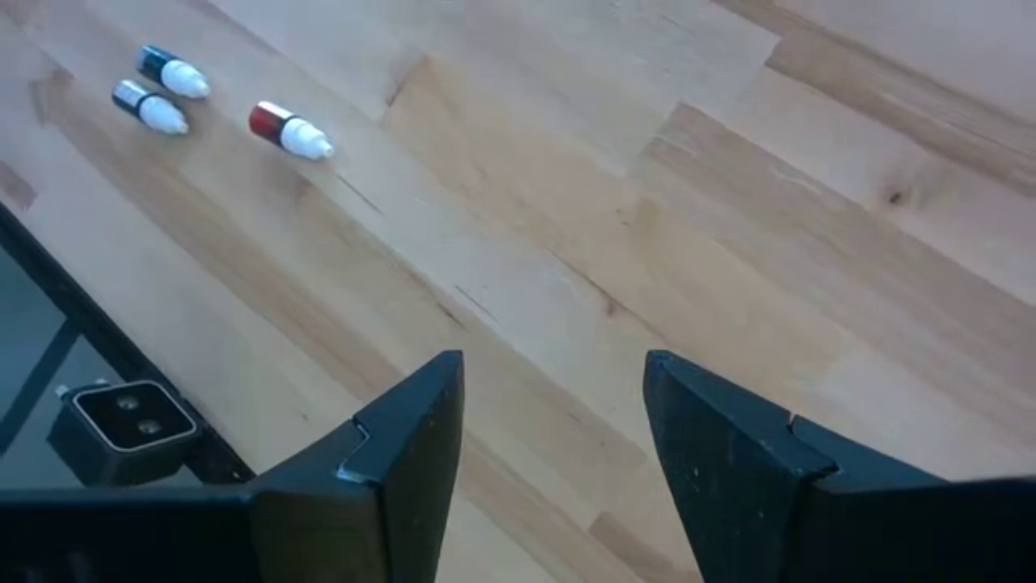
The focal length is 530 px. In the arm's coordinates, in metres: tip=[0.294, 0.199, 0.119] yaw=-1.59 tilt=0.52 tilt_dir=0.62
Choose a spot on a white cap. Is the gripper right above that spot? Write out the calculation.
White cap: at (303, 140)
Where the gripper would land: (634, 346)
Error right in the image ≈ -0.161 m
Error up in the image ≈ 0.101 m
Image right, in the arm's axes = (cos(yaw), sin(yaw)) = (cos(-1.59), sin(-1.59)) = (-0.019, -1.000)
Image up, in the arm's axes = (-sin(yaw), cos(yaw)) = (1.000, -0.019)
Move = error right × image right + error up × image up = -0.161 × (-0.019, -1.000) + 0.101 × (1.000, -0.019) = (0.104, 0.159) m
New position = tip + move = (0.294, 0.199) + (0.104, 0.159) = (0.398, 0.358) m
Length of the move = √(0.104² + 0.159²) = 0.190 m
Lined up (within 0.02 m)? 0.190 ≥ 0.02, so no
